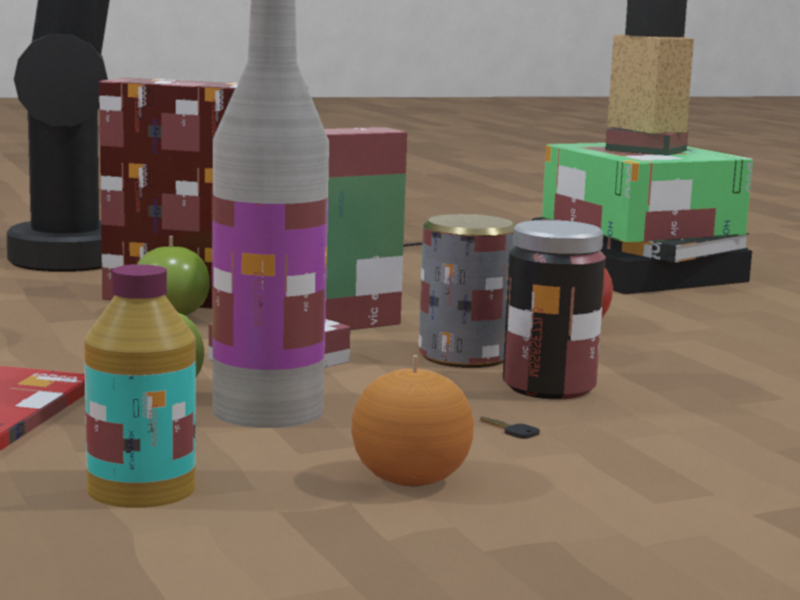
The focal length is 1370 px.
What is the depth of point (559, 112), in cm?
331.4
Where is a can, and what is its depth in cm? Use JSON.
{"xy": [464, 289], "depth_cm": 104.5}
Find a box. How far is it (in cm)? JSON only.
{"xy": [645, 142], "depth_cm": 139.0}
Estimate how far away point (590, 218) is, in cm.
138.6
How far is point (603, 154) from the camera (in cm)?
137.7
